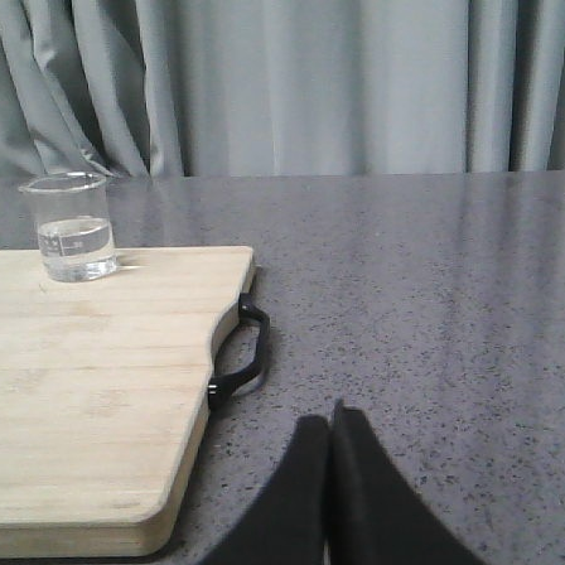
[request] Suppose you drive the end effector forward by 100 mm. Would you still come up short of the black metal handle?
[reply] yep
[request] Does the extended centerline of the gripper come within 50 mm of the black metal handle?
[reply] nope
